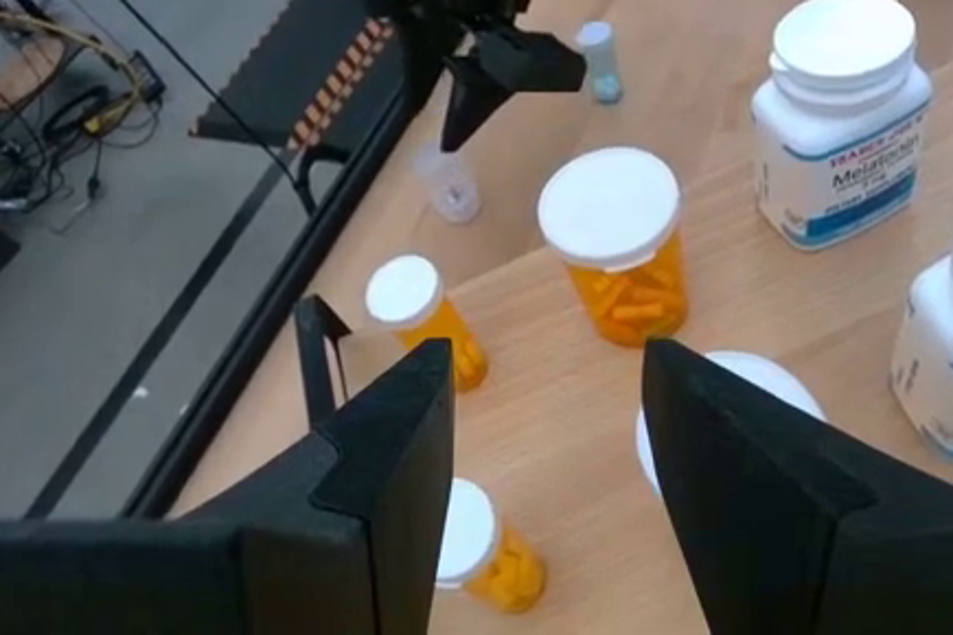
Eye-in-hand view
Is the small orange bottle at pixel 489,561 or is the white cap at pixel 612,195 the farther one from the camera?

white cap

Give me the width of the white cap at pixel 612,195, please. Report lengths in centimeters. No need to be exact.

4

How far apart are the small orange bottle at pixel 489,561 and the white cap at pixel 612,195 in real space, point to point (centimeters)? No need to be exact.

11

